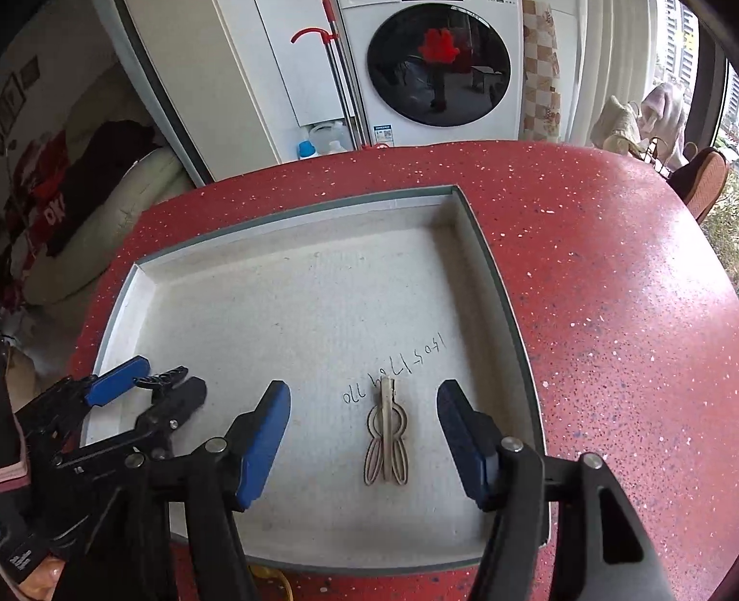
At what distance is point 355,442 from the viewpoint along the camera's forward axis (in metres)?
0.139

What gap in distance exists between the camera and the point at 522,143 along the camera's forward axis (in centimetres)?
27.3

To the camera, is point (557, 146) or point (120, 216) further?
point (120, 216)

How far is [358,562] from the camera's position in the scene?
0.104 metres

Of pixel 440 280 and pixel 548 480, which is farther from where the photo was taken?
pixel 440 280

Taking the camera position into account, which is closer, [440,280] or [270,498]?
[270,498]

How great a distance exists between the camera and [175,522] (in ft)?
0.379

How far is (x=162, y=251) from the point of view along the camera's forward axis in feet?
0.700

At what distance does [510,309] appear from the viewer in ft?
0.426

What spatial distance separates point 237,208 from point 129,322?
163 millimetres

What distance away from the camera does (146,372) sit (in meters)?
0.172

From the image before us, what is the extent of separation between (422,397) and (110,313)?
1.135ft

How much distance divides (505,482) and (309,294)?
0.537 ft

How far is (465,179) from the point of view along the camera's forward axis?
24.5 cm

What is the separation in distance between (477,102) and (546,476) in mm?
1166

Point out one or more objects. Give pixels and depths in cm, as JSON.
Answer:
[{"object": "red speckled round table", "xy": [611, 271], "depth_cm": 16.9}, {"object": "beige hair clip", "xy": [387, 440], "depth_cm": 13.5}]

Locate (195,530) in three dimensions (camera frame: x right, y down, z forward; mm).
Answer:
(-37, 49, 41)

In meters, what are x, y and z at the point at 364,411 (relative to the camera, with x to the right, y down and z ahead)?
(-0.002, 0.058, 0.147)
